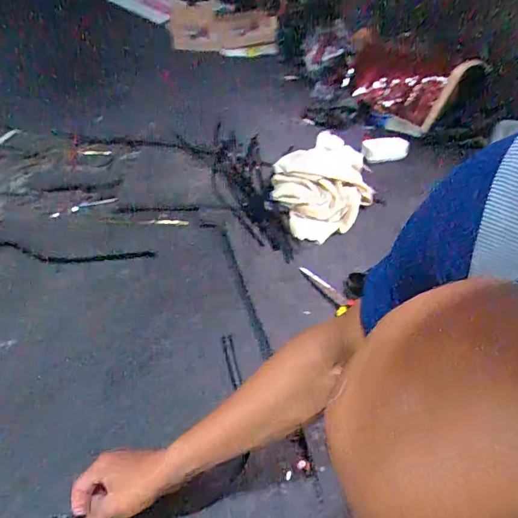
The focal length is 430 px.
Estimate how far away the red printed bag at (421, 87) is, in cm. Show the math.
Endpoints: (353, 43), (489, 69)
Actual span ≈ 44.1 cm
Span in pixels = √((489 - 353)² + (69 - 43)²) = 138 px
Distance from the camera = focal length · actual span / span in pixels = 430 · 44.1 / 138 = 137.4 cm
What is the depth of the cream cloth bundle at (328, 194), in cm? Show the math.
Endpoints: (279, 205), (361, 153)
Actual span ≈ 24.8 cm
Span in pixels = √((361 - 279)² + (205 - 153)²) = 97 px
Distance from the camera = focal length · actual span / span in pixels = 430 · 24.8 / 97 = 109.9 cm
